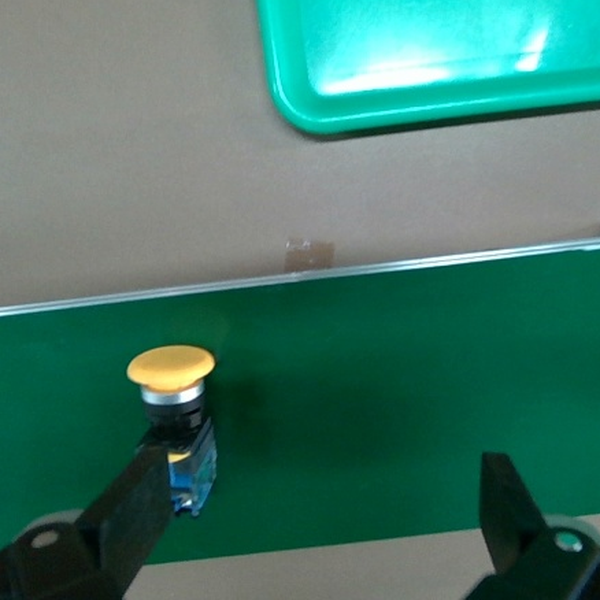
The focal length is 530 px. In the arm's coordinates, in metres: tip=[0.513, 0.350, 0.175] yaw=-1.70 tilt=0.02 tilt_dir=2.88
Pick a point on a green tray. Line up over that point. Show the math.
Green tray: at (384, 32)
Where the gripper would land: (342, 361)
Offset right in the image ≈ 0.025 m
Offset up in the image ≈ 0.180 m
Image right, in the arm's axes = (cos(yaw), sin(yaw)) = (cos(-1.70), sin(-1.70)) = (-0.129, -0.992)
Image up, in the arm's axes = (-sin(yaw), cos(yaw)) = (0.992, -0.129)
Move = offset right · image right + offset up · image up = 0.025 · (-0.129, -0.992) + 0.180 · (0.992, -0.129) = (0.175, -0.048) m
Target = tip + move = (0.513, 0.350) + (0.175, -0.048) = (0.688, 0.302) m
Distance to move = √(0.175² + (-0.048)²) = 0.181 m
Lined up to begin with (within 0.02 m)? 0.181 ≥ 0.02, so no
